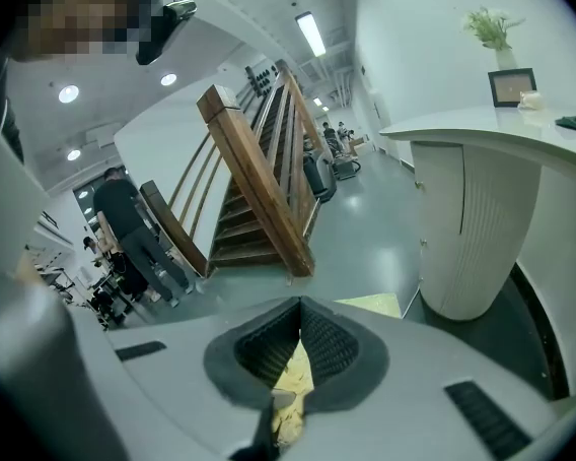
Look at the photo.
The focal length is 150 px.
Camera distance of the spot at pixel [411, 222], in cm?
About 97.6 centimeters.

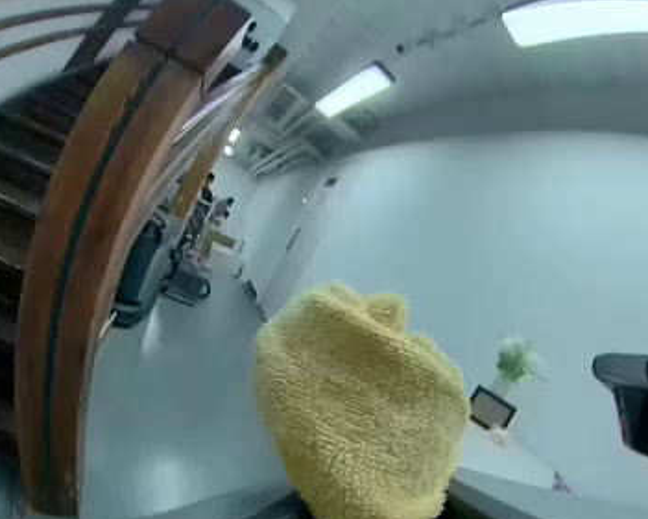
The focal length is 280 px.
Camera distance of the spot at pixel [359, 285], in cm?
About 194.7 centimeters.

